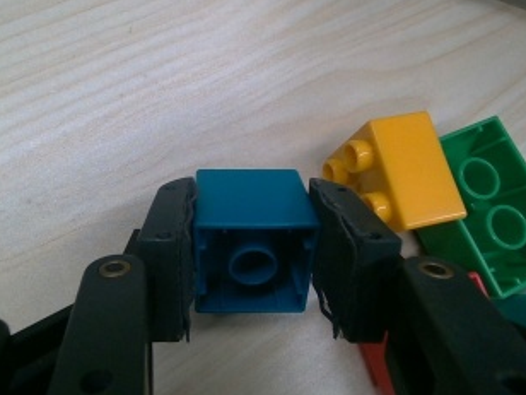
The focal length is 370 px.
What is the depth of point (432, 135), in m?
0.103
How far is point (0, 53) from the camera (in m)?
0.131
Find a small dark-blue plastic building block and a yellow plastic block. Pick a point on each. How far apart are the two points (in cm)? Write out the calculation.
Small dark-blue plastic building block: pixel (251, 243), depth: about 8.7 cm
Yellow plastic block: pixel (405, 170), depth: about 10.0 cm
Difference in the image plane: about 4.6 cm
Depth difference = 10.0 - 8.7 = 1.3 cm
Straight-line distance = sqrt(difference in the image plane^2 + depth difference^2) = sqrt(4.6^2 + 1.3^2) = 4.8 cm
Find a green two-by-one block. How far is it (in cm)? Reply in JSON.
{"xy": [496, 206], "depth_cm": 11.0}
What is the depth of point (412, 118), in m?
0.104
